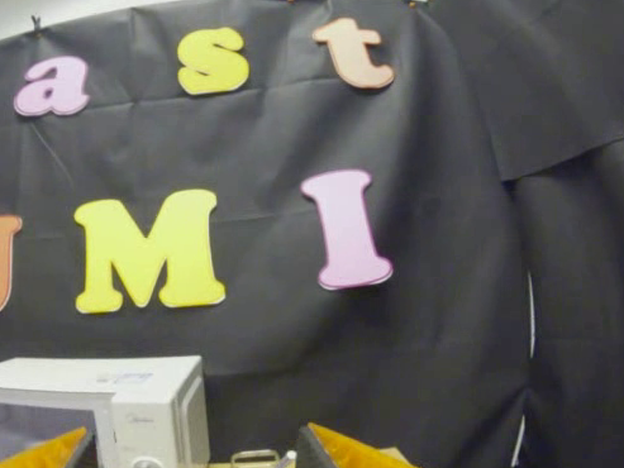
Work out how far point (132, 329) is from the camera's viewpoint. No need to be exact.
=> ~79 centimeters
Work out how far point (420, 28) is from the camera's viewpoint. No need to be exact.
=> ~106 centimeters
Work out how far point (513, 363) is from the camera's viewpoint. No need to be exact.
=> ~86 centimeters
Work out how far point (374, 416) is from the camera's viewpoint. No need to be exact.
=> ~82 centimeters
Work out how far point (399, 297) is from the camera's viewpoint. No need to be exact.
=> ~88 centimeters
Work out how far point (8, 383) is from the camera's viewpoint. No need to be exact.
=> ~45 centimeters
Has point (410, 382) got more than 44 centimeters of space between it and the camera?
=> Yes
